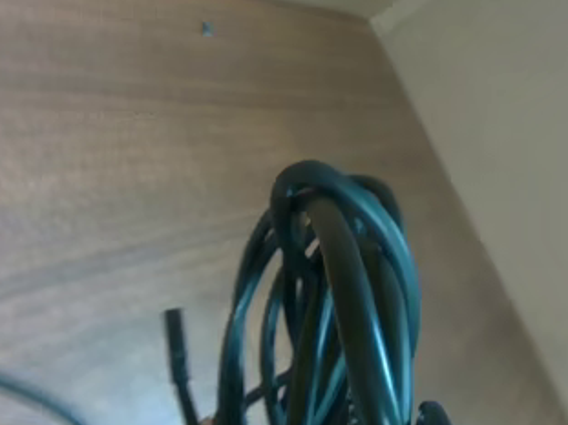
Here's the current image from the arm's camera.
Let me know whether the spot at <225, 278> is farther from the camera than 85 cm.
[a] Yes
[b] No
b
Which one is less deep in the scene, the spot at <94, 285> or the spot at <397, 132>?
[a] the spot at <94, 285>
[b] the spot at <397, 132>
a
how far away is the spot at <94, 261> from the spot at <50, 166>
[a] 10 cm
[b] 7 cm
b
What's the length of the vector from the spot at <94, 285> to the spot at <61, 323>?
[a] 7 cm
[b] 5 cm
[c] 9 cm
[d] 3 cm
d
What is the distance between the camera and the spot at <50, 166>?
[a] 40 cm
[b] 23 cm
a
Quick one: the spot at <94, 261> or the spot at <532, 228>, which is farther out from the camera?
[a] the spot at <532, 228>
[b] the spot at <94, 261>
a
